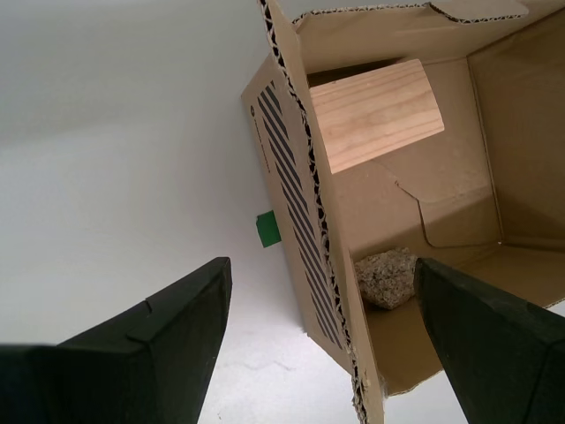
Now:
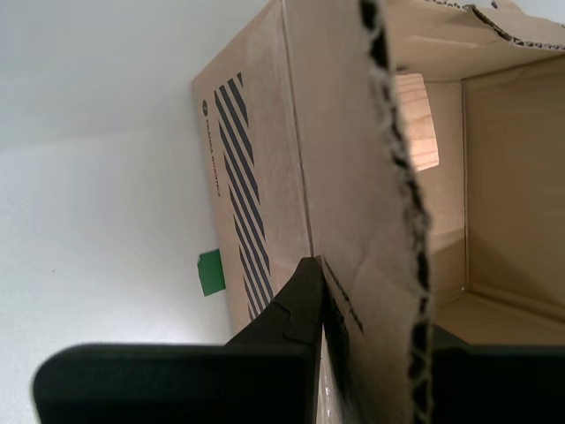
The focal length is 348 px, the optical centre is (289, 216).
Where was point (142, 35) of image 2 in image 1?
[204, 69]
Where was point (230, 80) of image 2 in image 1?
[267, 87]
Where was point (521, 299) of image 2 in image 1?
[551, 241]
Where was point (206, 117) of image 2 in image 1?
[253, 117]
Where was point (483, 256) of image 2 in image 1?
[512, 209]
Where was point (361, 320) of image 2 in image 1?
on the gripper
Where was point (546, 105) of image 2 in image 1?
[541, 63]
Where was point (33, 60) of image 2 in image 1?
[141, 98]
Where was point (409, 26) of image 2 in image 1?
[388, 26]
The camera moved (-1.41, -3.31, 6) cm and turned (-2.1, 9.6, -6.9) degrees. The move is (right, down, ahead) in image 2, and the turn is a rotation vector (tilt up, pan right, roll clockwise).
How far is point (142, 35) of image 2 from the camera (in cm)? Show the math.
In image 1: (204, 69)
Lens distortion: small
With the camera's turn undone = (204, 69) rotated by (2.1, -9.6, 6.9) degrees = (158, 32)
Disparity in x = 158 − 142 = 16 px
Pixels from centre = 158 − 289 = -131 px
Depth = (focal length × move right − pixels from centre × move ahead) ÷ disparity = (348 × (-1.41) − (-131) × 6) ÷ 16 = (-490.68 − (-786)) ÷ 16 = 295.32 ÷ 16 = 18.5 cm
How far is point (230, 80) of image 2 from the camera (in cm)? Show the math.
In image 1: (267, 87)
Lens distortion: small
With the camera's turn undone = (267, 87) rotated by (2.1, -9.6, 6.9) degrees = (224, 64)
Disparity in y = 64 − 80 = -16 px
Pixels from centre = 64 − 216 = -152 px
Depth = (focal length × move down − pixels from centre × move ahead) ÷ disparity = (348 × (-3.31) − (-152) × 6) ÷ (-16) = (-1151.88 − (-912)) ÷ (-16) = -239.88 ÷ (-16) = 15.0 cm
